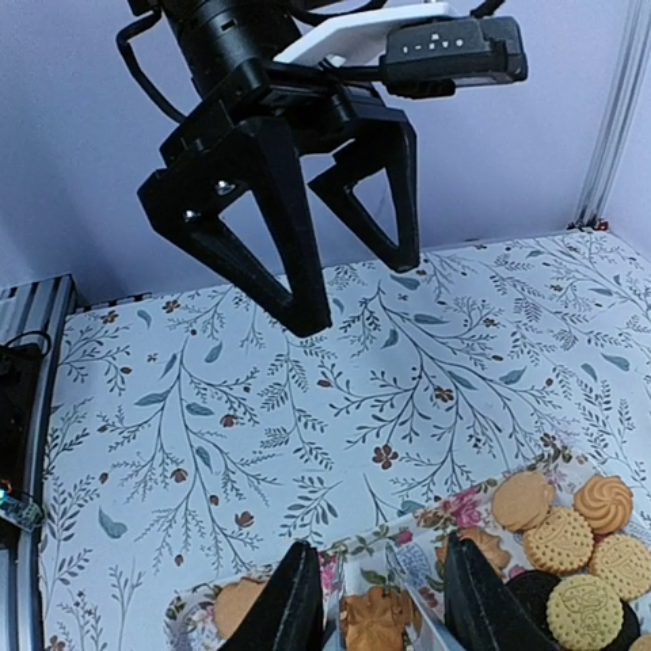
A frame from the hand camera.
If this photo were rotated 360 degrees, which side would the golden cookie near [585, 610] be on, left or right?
Right

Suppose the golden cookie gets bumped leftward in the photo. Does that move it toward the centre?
Yes

